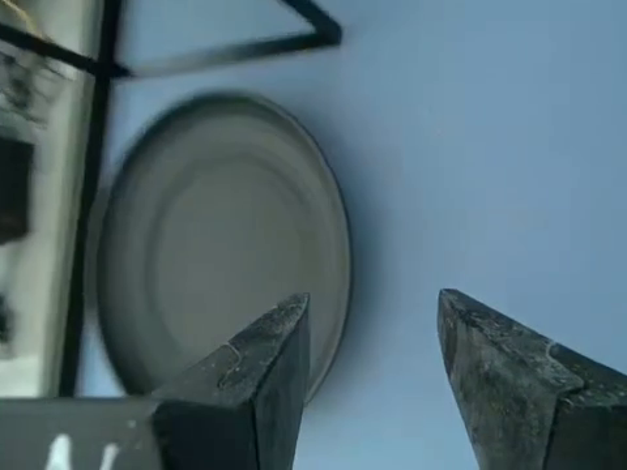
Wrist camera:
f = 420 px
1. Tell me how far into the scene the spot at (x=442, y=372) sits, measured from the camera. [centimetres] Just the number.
18.6
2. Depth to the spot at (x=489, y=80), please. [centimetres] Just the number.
18.3
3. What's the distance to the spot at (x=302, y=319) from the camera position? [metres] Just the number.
0.087
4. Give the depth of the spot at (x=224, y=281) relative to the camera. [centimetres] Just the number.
25.9
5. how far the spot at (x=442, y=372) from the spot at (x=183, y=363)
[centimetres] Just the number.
16.1
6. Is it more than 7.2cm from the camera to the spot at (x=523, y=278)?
Yes.
